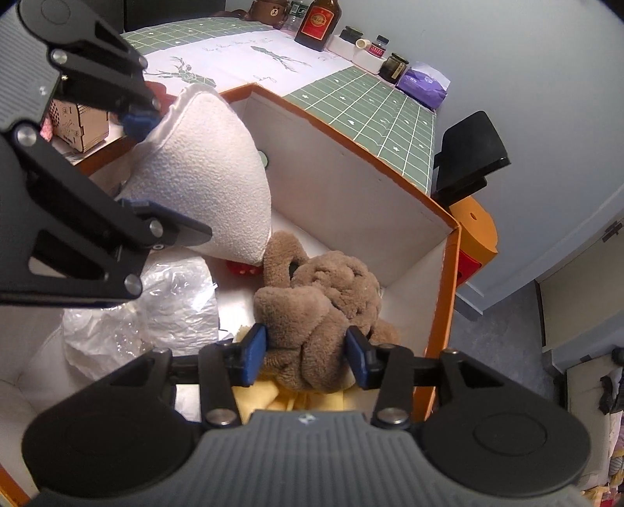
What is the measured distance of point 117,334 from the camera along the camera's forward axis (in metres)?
0.14

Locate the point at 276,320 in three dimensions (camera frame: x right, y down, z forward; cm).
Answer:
(-1.7, 3.1, 15.1)

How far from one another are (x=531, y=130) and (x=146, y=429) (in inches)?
46.13

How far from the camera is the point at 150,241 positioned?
10.0cm

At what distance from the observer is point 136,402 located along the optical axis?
0.177 feet

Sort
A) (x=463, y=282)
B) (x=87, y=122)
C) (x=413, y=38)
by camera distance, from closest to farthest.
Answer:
1. (x=87, y=122)
2. (x=413, y=38)
3. (x=463, y=282)

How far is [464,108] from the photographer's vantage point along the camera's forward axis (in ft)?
2.61

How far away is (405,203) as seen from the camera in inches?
8.72

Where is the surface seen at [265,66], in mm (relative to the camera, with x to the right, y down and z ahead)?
(-93, -412, 507)

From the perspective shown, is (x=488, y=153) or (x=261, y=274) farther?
(x=488, y=153)

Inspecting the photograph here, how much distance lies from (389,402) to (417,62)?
100.2 centimetres

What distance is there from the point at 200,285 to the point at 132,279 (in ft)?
0.25

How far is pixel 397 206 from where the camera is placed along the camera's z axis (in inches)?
8.92

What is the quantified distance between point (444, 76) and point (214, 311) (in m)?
1.00

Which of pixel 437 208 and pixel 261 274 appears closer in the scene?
pixel 437 208

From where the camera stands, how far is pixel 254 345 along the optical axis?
4.23 inches

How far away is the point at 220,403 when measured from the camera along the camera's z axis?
0.199 feet

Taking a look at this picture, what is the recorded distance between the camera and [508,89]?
2.202ft

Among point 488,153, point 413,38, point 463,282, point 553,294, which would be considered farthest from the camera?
point 553,294

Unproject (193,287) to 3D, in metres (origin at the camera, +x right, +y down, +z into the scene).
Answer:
(-0.068, 0.015, 0.162)

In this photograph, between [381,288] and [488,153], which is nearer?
[381,288]

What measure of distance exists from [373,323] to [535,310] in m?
2.50

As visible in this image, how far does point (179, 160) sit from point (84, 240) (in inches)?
3.56
